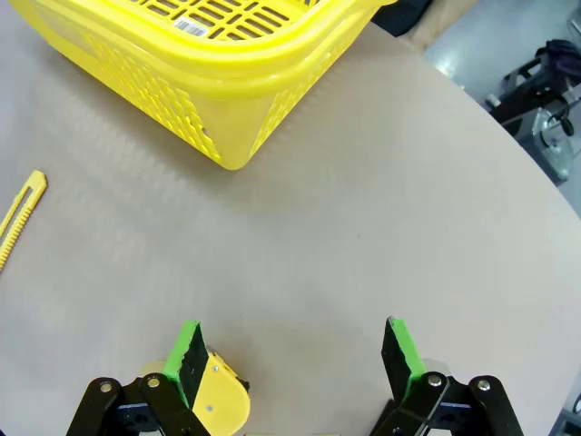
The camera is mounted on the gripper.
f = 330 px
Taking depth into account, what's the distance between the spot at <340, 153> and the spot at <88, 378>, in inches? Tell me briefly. Around 11.4 inches.
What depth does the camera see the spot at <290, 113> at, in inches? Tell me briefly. It's about 11.1 inches away.
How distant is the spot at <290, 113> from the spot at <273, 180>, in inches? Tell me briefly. I get 2.5 inches.
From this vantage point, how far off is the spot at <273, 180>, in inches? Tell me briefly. The spot at <273, 180> sits about 10.6 inches away.
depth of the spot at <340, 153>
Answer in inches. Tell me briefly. It's about 11.1 inches away.
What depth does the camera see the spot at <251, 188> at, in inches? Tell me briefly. I'd say 10.4 inches.
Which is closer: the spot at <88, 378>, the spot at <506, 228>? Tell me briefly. The spot at <88, 378> is closer to the camera.
